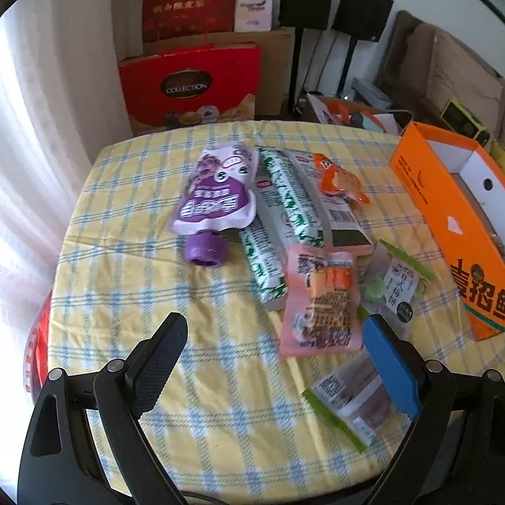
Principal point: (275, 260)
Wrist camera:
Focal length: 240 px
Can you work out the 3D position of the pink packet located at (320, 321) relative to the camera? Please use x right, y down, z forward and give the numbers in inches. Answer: (1.2, 1.9, 6.1)
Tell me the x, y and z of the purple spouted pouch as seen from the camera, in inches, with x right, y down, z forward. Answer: (-1.8, -1.5, 7.4)
